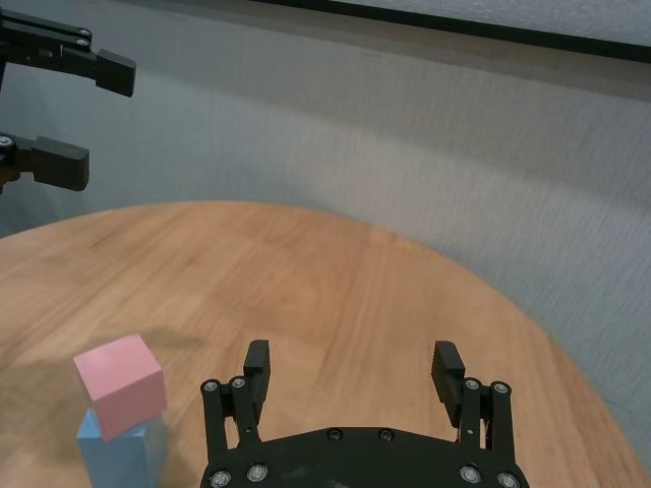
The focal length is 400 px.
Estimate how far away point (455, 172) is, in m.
0.458
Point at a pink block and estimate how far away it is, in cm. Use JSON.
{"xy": [120, 373], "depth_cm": 17.9}
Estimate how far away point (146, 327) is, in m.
0.329
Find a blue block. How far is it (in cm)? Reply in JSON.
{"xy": [127, 462], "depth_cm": 19.9}
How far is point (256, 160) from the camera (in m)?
0.594
